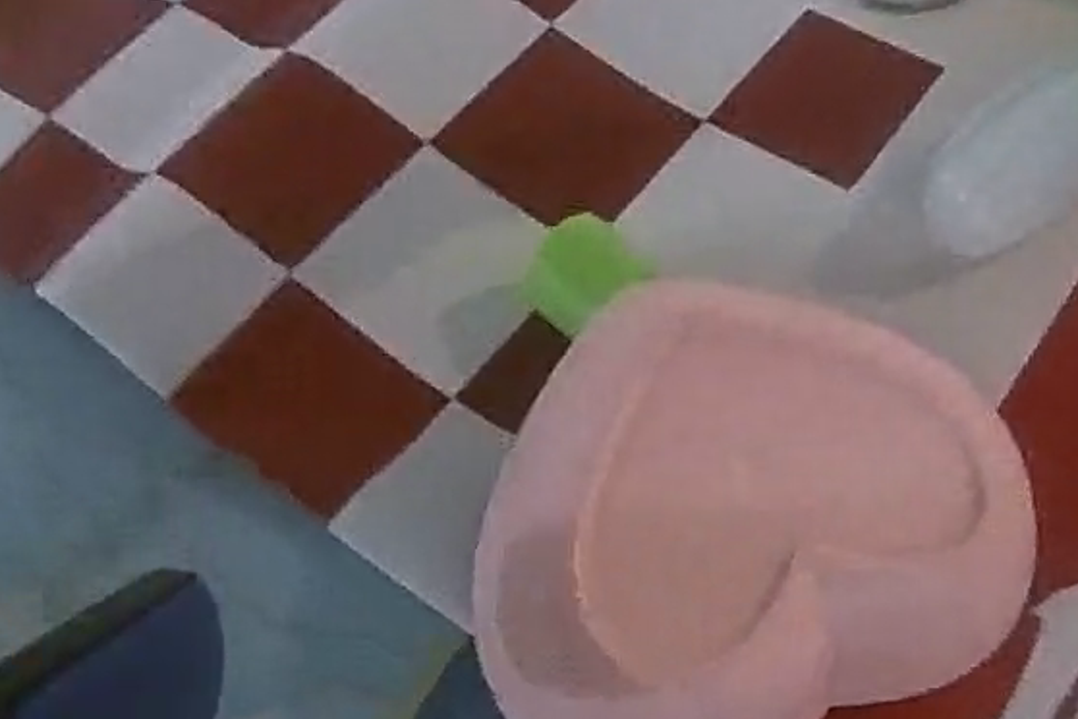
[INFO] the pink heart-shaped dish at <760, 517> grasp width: 7.0 cm
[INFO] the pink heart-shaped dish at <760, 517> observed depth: 16.7 cm
